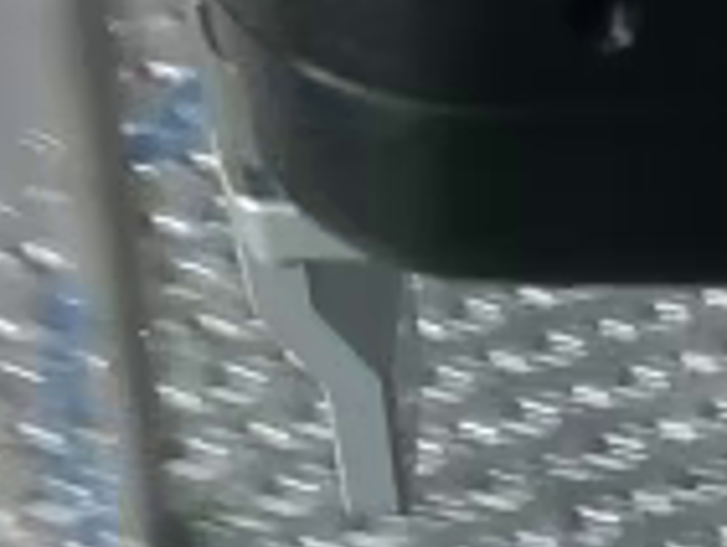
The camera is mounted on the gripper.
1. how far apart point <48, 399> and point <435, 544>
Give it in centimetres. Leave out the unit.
8.5
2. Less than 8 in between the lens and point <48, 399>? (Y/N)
N
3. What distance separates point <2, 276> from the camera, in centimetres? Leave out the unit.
35.0
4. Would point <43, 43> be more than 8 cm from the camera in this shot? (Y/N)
Y
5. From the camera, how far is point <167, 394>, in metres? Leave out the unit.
0.337
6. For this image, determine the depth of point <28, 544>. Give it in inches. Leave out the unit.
12.4
